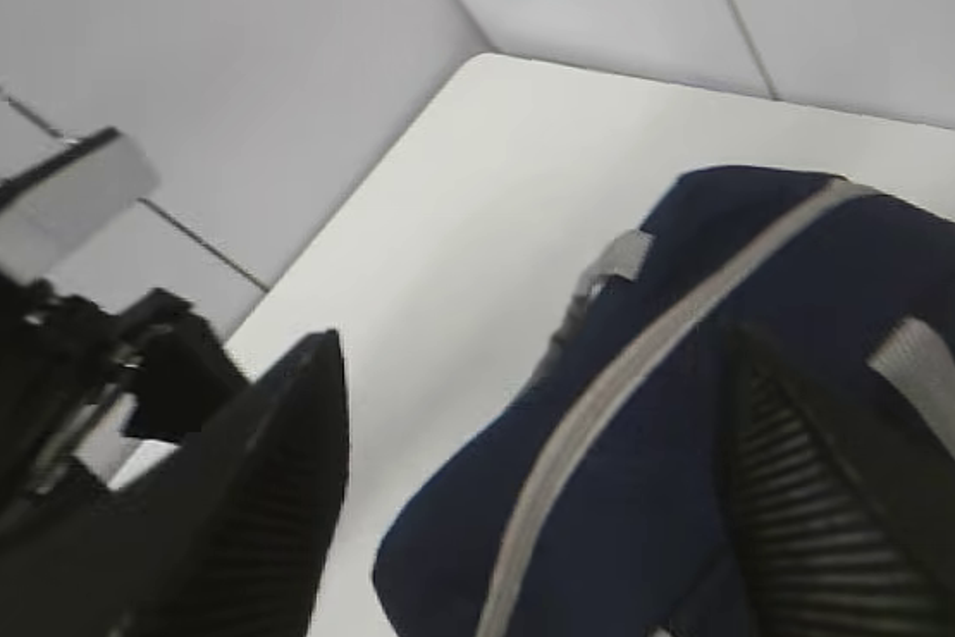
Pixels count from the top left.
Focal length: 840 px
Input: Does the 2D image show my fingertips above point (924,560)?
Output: Yes.
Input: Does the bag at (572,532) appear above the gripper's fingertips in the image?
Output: No.
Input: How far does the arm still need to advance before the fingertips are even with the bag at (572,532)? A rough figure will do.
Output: 9 cm more.
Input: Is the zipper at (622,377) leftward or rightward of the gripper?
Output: I'm going with right.
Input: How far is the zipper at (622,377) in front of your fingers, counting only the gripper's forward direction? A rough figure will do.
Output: Roughly 12 cm.
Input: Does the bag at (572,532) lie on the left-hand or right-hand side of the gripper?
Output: That's right.
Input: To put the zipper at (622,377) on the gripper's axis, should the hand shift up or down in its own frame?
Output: Shift down.
